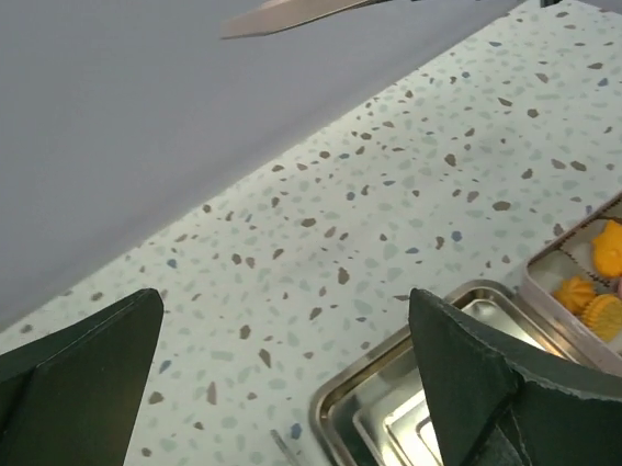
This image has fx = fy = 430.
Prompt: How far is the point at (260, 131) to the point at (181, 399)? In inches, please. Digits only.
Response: 16.3

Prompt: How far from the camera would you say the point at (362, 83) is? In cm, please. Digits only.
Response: 72.6

